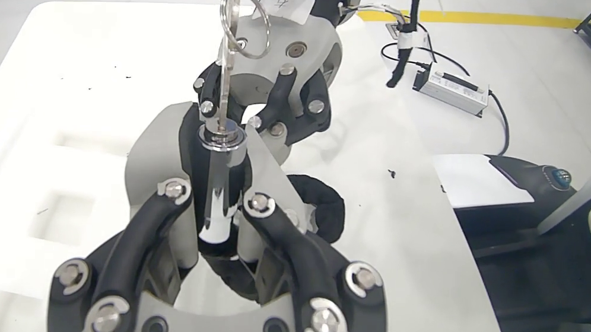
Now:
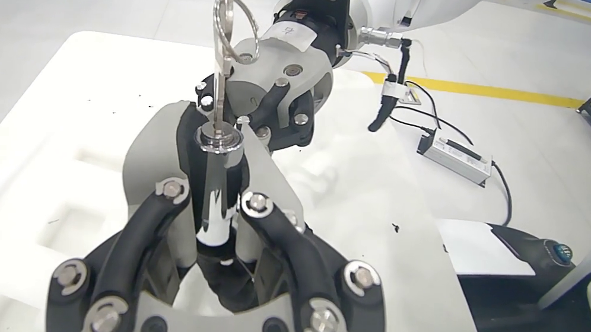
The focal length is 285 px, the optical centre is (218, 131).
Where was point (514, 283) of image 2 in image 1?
[512, 210]
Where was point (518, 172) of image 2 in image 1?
[515, 99]
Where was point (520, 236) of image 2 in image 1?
[518, 164]
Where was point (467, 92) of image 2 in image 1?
[463, 21]
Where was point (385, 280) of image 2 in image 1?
[384, 226]
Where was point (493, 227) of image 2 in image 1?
[491, 158]
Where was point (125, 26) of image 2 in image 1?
out of view
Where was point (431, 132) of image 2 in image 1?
[427, 67]
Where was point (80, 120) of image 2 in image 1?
[57, 101]
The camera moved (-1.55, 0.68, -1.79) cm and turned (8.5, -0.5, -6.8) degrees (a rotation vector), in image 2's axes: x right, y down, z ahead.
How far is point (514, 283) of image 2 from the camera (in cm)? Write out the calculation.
Same point in image 1: (512, 210)
Lens distortion: too large to triangulate
Estimated depth ≈ 53.4 cm
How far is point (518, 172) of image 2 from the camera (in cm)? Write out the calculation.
Same point in image 1: (515, 99)
Lens distortion: too large to triangulate
Estimated depth ≈ 118.9 cm
